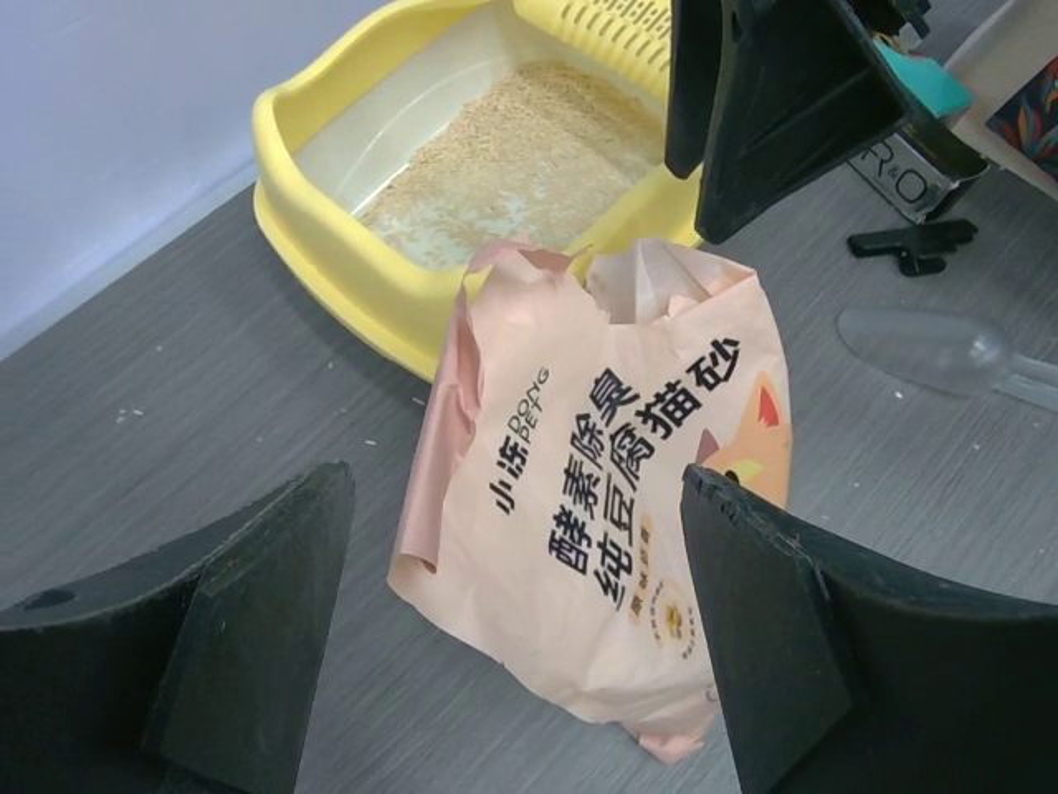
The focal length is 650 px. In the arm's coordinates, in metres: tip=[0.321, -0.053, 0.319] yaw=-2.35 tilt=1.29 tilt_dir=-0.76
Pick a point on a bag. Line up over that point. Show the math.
Bag: at (574, 401)
Going straight down, the gripper lands at: (534, 558)
Offset right in the picture ≈ 0.017 m
Offset up in the picture ≈ 0.069 m
Picture right, in the arm's axes = (cos(yaw), sin(yaw)) = (cos(-2.35), sin(-2.35)) = (-0.703, -0.711)
Picture up, in the arm's axes = (-sin(yaw), cos(yaw)) = (0.711, -0.703)
Move = offset right × picture right + offset up × picture up = 0.017 × (-0.703, -0.711) + 0.069 × (0.711, -0.703) = (0.037, -0.061) m
Goal = tip + move = (0.321, -0.053) + (0.037, -0.061) = (0.358, -0.114) m
Length of the move = √(0.037² + (-0.061)²) = 0.071 m
Already lined up (within 0.02 m)? 0.071 ≥ 0.02, so no
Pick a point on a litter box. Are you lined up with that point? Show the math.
Litter box: at (339, 133)
Going straight down, the gripper lands at: (534, 558)
Offset right in the picture ≈ -0.153 m
Offset up in the picture ≈ 0.346 m
Picture right, in the arm's axes = (cos(yaw), sin(yaw)) = (cos(-2.35), sin(-2.35)) = (-0.703, -0.711)
Picture up, in the arm's axes = (-sin(yaw), cos(yaw)) = (0.711, -0.703)
Move = offset right × picture right + offset up × picture up = -0.153 × (-0.703, -0.711) + 0.346 × (0.711, -0.703) = (0.354, -0.134) m
Goal = tip + move = (0.321, -0.053) + (0.354, -0.134) = (0.675, -0.187) m
Length of the move = √(0.354² + (-0.134)²) = 0.379 m
Lined up (within 0.02 m)? 0.379 ≥ 0.02, so no
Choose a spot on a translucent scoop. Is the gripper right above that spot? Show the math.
Translucent scoop: at (953, 354)
Going straight down, the gripper lands at: (534, 558)
Offset right in the picture ≈ 0.291 m
Offset up in the picture ≈ 0.171 m
Picture right, in the arm's axes = (cos(yaw), sin(yaw)) = (cos(-2.35), sin(-2.35)) = (-0.703, -0.711)
Picture up, in the arm's axes = (-sin(yaw), cos(yaw)) = (0.711, -0.703)
Move = offset right × picture right + offset up × picture up = 0.291 × (-0.703, -0.711) + 0.171 × (0.711, -0.703) = (-0.083, -0.327) m
Goal = tip + move = (0.321, -0.053) + (-0.083, -0.327) = (0.238, -0.380) m
Length of the move = √((-0.083)² + (-0.327)²) = 0.337 m
Lined up (within 0.02 m)? 0.337 ≥ 0.02, so no
